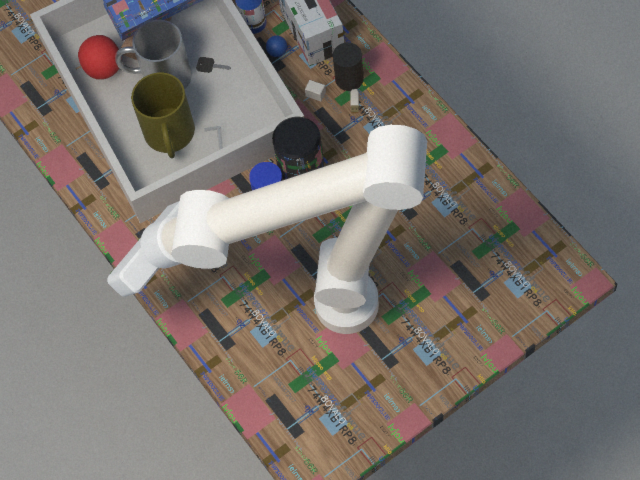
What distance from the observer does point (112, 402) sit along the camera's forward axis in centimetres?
282.1

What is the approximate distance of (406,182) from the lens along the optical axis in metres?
1.751

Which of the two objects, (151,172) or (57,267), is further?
(57,267)

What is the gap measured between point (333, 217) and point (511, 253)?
0.282 meters

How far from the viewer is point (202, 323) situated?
2.212 metres

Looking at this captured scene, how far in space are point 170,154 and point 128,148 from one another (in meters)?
0.108

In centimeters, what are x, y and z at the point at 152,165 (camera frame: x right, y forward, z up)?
(-26.9, 233.4, 12.0)

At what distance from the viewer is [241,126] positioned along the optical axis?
235.4 centimetres

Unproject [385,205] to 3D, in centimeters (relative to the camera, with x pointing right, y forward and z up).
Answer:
(8.1, 180.5, 4.3)

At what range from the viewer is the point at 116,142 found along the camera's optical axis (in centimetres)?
235.7

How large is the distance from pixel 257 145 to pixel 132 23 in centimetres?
27.9

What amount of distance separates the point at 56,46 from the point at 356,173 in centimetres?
85.5

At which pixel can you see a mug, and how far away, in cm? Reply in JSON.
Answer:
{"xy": [158, 46], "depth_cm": 238.5}

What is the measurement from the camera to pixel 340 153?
2.323 metres

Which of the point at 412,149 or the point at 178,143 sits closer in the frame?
the point at 412,149

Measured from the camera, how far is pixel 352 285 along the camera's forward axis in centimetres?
205.8

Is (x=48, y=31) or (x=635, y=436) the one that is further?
(x=635, y=436)

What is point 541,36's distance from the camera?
10.225ft
